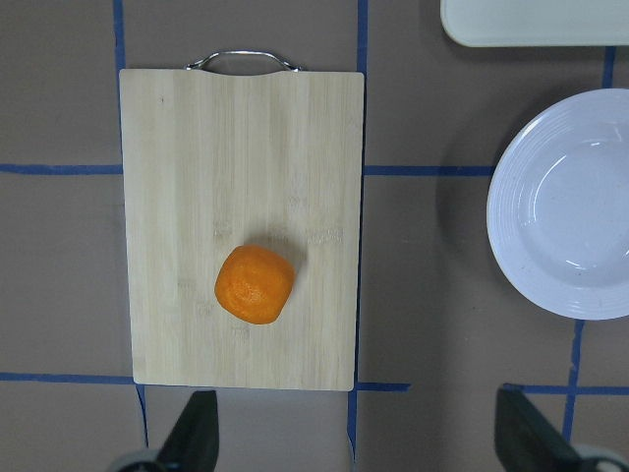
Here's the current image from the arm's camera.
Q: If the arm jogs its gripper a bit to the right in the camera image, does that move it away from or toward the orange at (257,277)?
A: away from
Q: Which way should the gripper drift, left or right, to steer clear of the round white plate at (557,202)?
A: left
